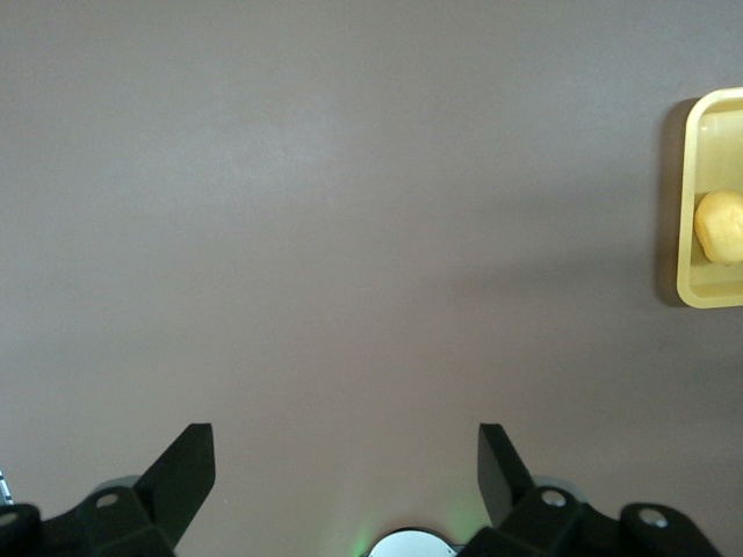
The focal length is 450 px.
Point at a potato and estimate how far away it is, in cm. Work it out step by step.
Pixel: (720, 226)
Edge pixels: (718, 192), (718, 262)
Size in the image = 262 - 192 = 70 px
True size: about 8.6 cm
Depth = focal length * true size / size in the image = 450 * 8.6 / 70 = 55.3 cm
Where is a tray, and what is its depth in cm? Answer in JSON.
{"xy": [697, 209], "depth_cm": 56.0}
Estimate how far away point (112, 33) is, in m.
0.574
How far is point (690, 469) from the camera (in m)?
0.639
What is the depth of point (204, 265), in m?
0.634
